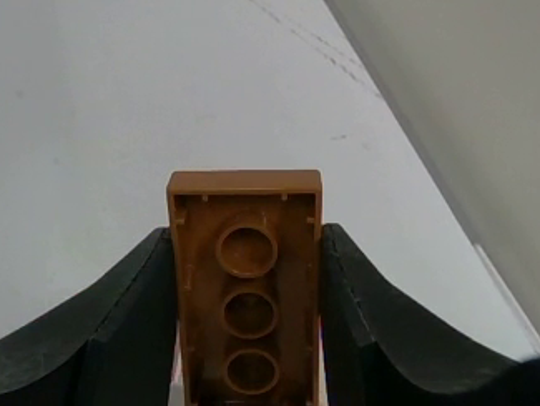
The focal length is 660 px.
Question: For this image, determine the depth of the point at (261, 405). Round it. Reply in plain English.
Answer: The distance between the lens and the point at (261, 405) is 15 cm.

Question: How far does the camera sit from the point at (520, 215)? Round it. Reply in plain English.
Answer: The picture puts the point at (520, 215) at a depth of 48 cm.

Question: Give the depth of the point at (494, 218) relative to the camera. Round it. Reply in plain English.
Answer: The scene depth at the point at (494, 218) is 50 cm.

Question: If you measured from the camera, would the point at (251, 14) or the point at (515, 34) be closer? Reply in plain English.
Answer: Comparing the point at (251, 14) and the point at (515, 34), the smaller distance from the camera belongs to the point at (515, 34).

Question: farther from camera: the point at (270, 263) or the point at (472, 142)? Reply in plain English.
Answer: Of the point at (270, 263) and the point at (472, 142), the one sitting further away is the point at (472, 142).

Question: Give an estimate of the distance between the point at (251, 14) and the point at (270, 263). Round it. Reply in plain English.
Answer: distance from the point at (251, 14) to the point at (270, 263) is roughly 48 cm

